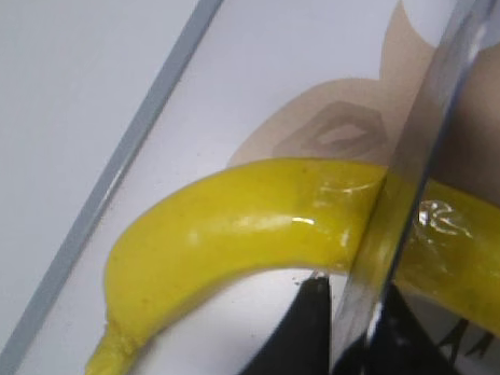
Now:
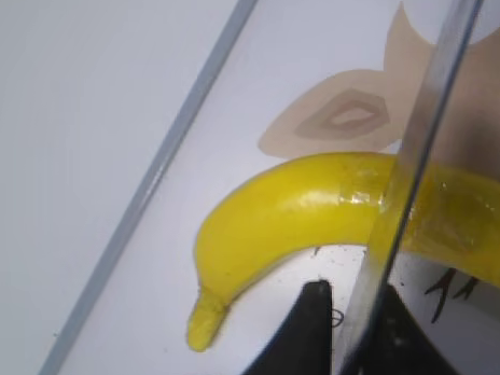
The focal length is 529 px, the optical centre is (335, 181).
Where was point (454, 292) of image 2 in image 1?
[466, 348]
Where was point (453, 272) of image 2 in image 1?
[462, 325]
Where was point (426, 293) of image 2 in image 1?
hidden
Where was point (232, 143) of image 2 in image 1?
[195, 166]
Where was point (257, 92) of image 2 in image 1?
[226, 103]
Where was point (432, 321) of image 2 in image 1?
out of view
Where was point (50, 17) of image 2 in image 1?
out of view
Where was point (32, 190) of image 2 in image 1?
out of view
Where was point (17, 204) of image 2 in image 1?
out of view
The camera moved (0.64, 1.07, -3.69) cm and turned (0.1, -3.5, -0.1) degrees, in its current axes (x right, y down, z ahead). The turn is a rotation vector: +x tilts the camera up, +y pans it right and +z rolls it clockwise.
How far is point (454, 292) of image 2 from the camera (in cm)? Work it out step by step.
Same point in image 1: (466, 348)
Lens distortion: small
With the camera's turn undone = (466, 348) rotated by (-0.1, 3.5, 0.1) degrees = (501, 352)
Parallax in y = 352 − 292 = 60 px
Pixels from centre = 352 − 181 = 171 px
Depth = (focal length × move down − pixels from centre × move ahead) ÷ parallax = (529 × 1.07 − 171 × (-3.69)) ÷ 60 = (566.03 − (-630.99)) ÷ 60 = 1197.02 ÷ 60 = 20.0 cm
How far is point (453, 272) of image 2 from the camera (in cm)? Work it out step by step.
Same point in image 1: (462, 325)
Lens distortion: small
With the camera's turn undone = (462, 325) rotated by (-0.1, 3.5, 0.1) degrees = (497, 329)
Parallax in y = 329 − 272 = 57 px
Pixels from centre = 329 − 181 = 148 px
Depth = (focal length × move down − pixels from centre × move ahead) ÷ parallax = (529 × 1.07 − 148 × (-3.69)) ÷ 57 = (566.03 − (-546.12)) ÷ 57 = 1112.15 ÷ 57 = 19.5 cm
